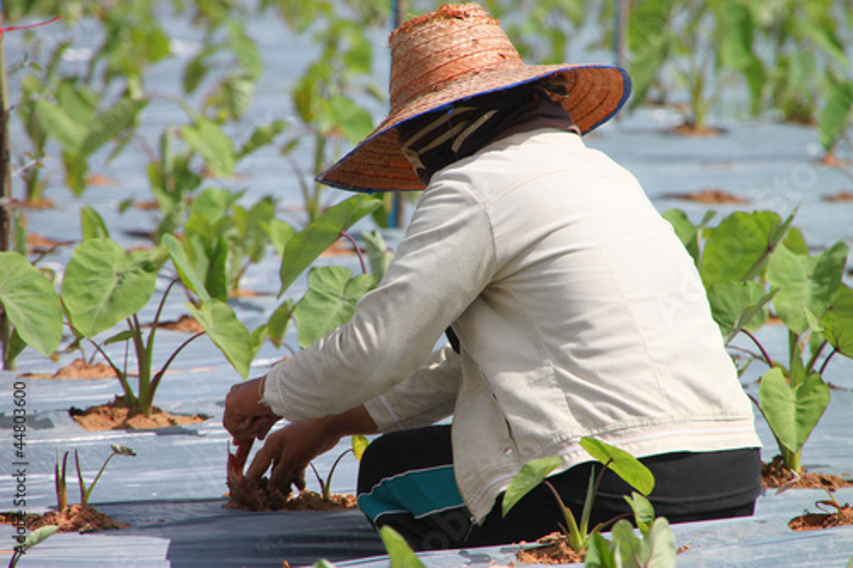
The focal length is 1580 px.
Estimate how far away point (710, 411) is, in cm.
195.0
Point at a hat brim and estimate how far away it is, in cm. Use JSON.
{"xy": [398, 171], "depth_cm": 232.3}
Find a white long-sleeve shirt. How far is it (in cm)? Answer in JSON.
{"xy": [531, 323], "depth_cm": 194.0}
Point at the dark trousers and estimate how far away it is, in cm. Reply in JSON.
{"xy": [539, 505], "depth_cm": 198.5}
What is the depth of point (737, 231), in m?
2.455
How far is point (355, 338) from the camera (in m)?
1.957
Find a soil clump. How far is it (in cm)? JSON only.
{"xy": [128, 417], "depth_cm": 254.6}
